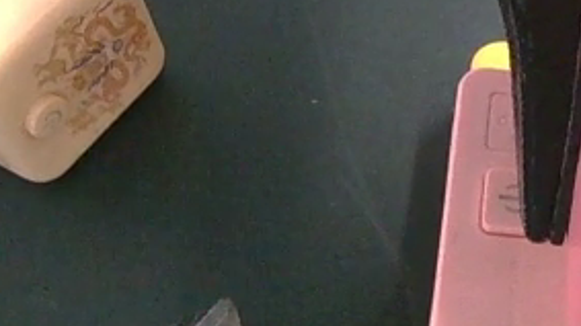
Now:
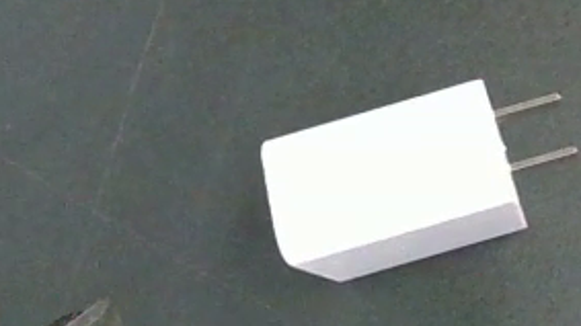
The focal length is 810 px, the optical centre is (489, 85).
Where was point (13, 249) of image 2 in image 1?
out of view
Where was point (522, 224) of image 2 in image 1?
out of view
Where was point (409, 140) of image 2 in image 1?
out of view
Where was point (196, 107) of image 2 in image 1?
out of view
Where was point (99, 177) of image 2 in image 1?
out of view
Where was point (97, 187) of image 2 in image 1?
out of view
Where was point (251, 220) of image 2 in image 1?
out of view
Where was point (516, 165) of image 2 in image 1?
out of view
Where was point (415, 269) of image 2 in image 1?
out of view
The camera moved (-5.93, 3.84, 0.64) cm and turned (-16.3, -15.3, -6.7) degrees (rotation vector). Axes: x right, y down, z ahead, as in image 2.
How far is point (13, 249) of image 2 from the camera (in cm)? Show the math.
Same point in image 1: out of view, so can't triangulate
Depth ≈ 22.4 cm
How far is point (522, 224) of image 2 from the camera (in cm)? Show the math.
Same point in image 1: out of view, so can't triangulate
Depth ≈ 20.1 cm
